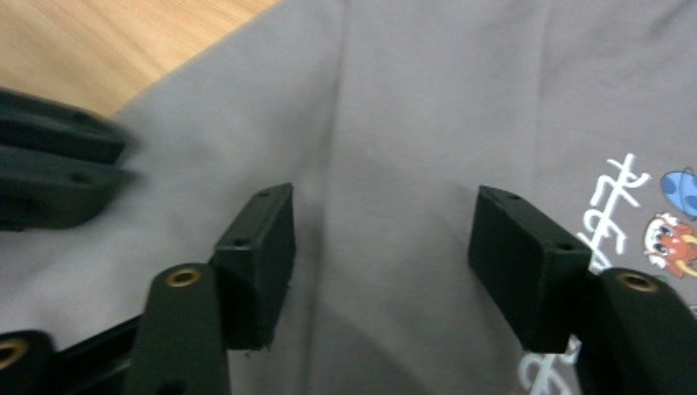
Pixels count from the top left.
Please report the distance between the lens and the spot at pixel (186, 152). Measure in inches. A rough figure will do. Answer: About 4 in.
What's the range from the camera to the spot at pixel (466, 303) in inches? A rough figure will do. Answer: About 4 in.
How much farther than the spot at pixel (383, 176) is the spot at pixel (306, 76) from the camera in inches? A rough figure will do. Answer: About 1 in.
